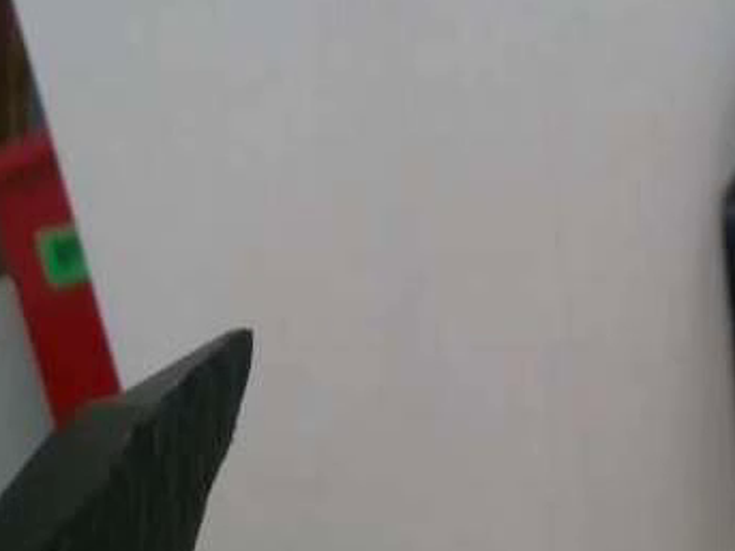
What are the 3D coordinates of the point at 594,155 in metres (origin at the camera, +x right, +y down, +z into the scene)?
(0.153, -0.060, 0.455)

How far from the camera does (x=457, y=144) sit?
18.62 inches

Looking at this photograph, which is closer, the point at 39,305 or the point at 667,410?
the point at 667,410

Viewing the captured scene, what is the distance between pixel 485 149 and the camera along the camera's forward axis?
0.470 meters

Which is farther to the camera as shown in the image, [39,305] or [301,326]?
[39,305]

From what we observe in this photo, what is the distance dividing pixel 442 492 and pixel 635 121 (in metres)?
0.244

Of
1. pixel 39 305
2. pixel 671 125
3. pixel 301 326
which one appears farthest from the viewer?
pixel 39 305

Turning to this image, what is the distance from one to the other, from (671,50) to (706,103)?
35 mm

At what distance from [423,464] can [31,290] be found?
0.432 m

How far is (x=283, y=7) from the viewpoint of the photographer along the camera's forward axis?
18.93 inches

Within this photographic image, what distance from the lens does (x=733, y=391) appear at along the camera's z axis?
459mm

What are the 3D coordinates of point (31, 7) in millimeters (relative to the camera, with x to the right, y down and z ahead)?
(-224, -134, 516)

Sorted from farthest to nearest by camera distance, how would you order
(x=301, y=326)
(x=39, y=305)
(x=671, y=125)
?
1. (x=39, y=305)
2. (x=301, y=326)
3. (x=671, y=125)

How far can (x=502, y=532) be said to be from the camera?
1.684ft

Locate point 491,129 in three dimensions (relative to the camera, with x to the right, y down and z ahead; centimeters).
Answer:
(8.5, -7.3, 46.6)

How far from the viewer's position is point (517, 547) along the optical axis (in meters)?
0.513

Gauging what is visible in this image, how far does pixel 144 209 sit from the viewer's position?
1.721 ft

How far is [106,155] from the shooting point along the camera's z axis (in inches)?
20.61

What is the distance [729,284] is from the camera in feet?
1.427

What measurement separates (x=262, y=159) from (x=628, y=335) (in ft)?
0.893

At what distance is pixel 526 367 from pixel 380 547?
0.158 m

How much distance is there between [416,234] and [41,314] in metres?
0.426

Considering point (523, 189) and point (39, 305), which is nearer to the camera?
point (523, 189)
